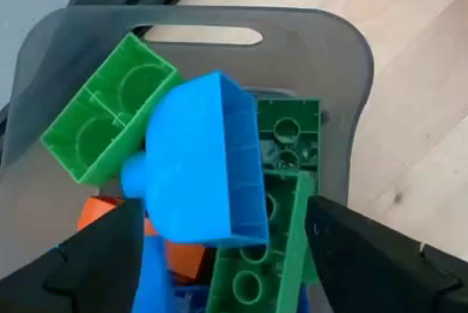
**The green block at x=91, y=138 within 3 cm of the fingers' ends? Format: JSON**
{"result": false}

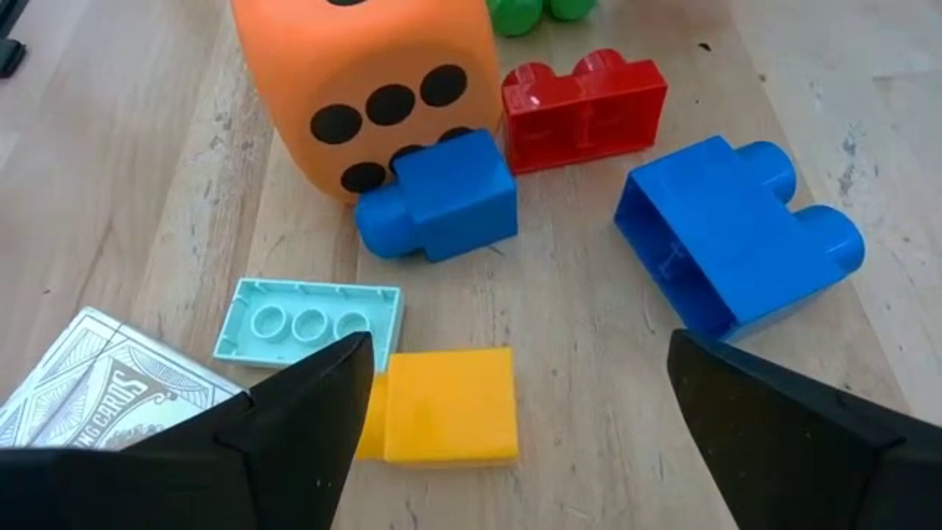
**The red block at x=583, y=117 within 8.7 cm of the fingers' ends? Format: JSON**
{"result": false}

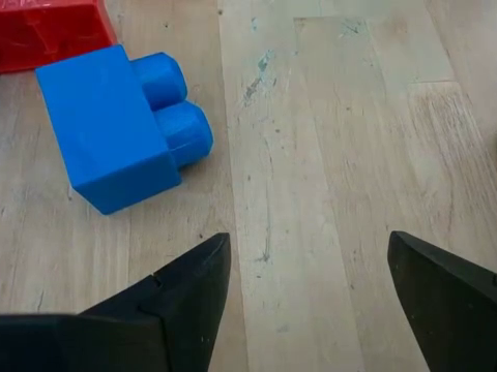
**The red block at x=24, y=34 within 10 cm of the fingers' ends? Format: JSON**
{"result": false}

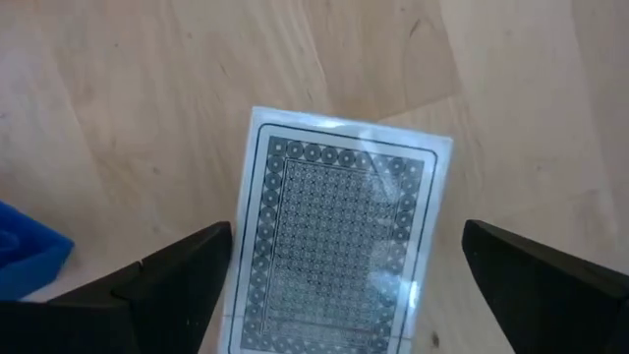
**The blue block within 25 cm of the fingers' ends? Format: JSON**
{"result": true}

